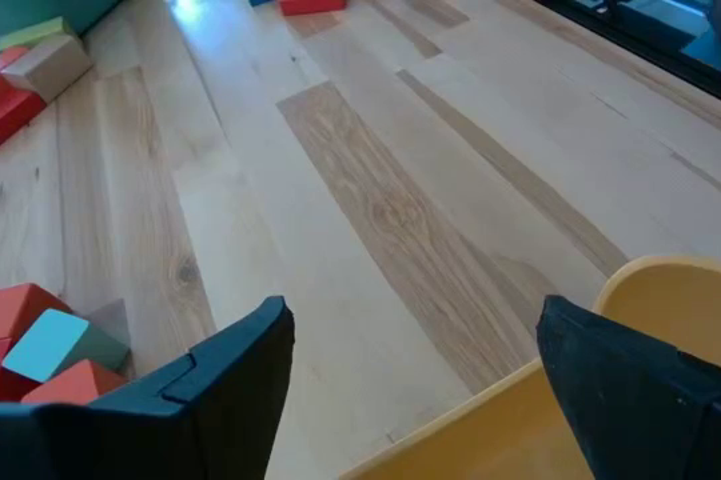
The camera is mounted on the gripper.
Right now, the blue block @ (64, 340) is 7 inches from the gripper tips.
